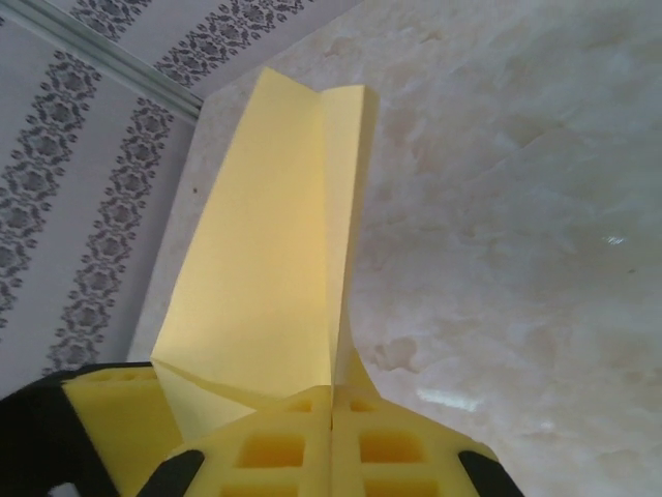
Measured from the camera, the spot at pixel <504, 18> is 35.0 cm away.
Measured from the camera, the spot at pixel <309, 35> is 56.8 cm away.
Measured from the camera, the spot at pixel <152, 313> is 63.3 cm away.
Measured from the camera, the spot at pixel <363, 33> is 48.2 cm away.
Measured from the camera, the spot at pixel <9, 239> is 56.8 cm away.
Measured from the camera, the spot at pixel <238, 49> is 62.1 cm away.
